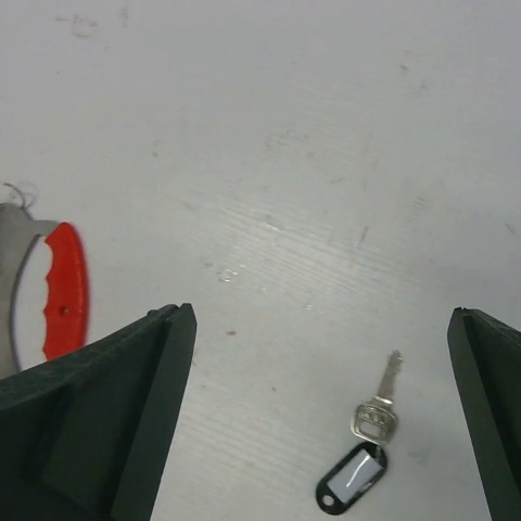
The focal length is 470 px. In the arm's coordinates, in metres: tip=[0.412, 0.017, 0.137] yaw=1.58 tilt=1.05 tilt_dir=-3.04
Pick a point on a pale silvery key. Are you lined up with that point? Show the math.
Pale silvery key: pixel (372, 418)
Where the gripper would land if lowered straight down: (359, 327)
Offset right in the picture ~ 0.007 m
Offset up in the picture ~ -0.052 m
Picture right, in the arm's axes = (cos(yaw), sin(yaw)) = (cos(1.58), sin(1.58)) = (-0.009, 1.000)
Picture up, in the arm's axes = (-sin(yaw), cos(yaw)) = (-1.000, -0.009)
Move = offset right * picture right + offset up * picture up = 0.007 * (-0.009, 1.000) + (-0.052) * (-1.000, -0.009) = (0.052, 0.007) m
New position = tip + move = (0.412, 0.017) + (0.052, 0.007) = (0.464, 0.024) m
Distance to move = sqrt(0.052**2 + 0.007**2) = 0.052 m
Lined up (within 0.02 m)? 0.052 >= 0.02, so no
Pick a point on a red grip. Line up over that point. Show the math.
Red grip: pixel (66, 304)
Where the gripper would land if lowered straight down: (359, 327)
Offset right in the picture ~ -0.194 m
Offset up in the picture ~ 0.016 m
Picture right, in the arm's axes = (cos(yaw), sin(yaw)) = (cos(1.58), sin(1.58)) = (-0.009, 1.000)
Picture up, in the arm's axes = (-sin(yaw), cos(yaw)) = (-1.000, -0.009)
Move = offset right * picture right + offset up * picture up = -0.194 * (-0.009, 1.000) + 0.016 * (-1.000, -0.009) = (-0.014, -0.194) m
New position = tip + move = (0.412, 0.017) + (-0.014, -0.194) = (0.398, -0.177) m
Distance to move = sqrt((-0.014)**2 + (-0.194)**2) = 0.195 m
Lined up already (within 0.02 m)? 0.195 >= 0.02, so no
